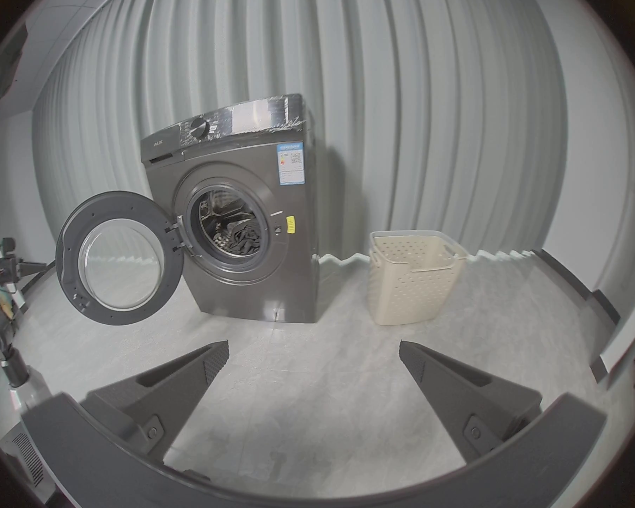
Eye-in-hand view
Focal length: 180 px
distance from the basket at (411, 277) to pixel (316, 107) (m)?
About 0.917 m
I'd like the distance from the camera to pixel (287, 319). Measure in m.
About 0.785 m
Estimate how far from the lens the basket at (411, 277) is. Measure in m.
About 0.620 m
